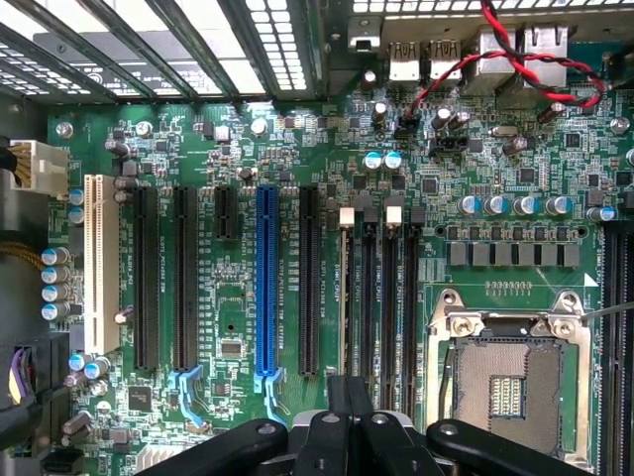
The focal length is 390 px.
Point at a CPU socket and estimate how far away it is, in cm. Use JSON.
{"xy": [510, 382], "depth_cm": 18.7}
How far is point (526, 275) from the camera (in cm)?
18.6
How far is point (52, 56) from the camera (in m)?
0.15
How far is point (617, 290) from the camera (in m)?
0.18
